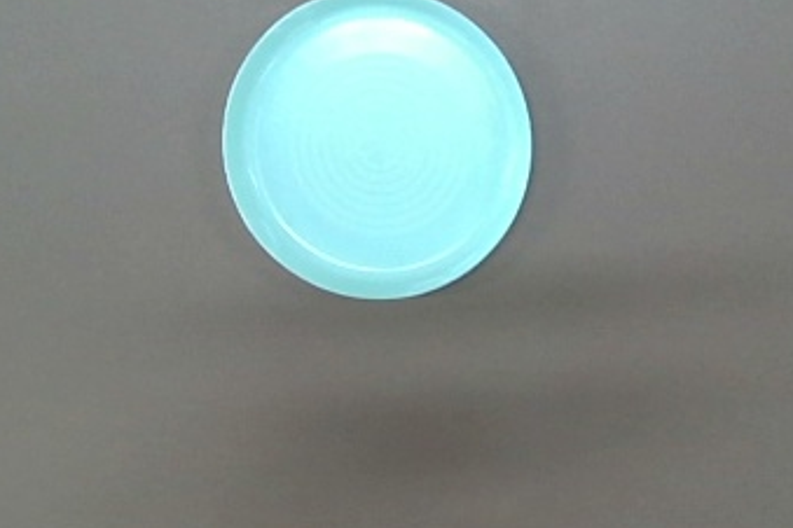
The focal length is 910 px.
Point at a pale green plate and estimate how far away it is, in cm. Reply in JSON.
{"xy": [377, 148], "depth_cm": 55.5}
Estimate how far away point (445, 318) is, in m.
0.576
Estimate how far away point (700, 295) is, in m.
0.568
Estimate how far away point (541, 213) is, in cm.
56.2
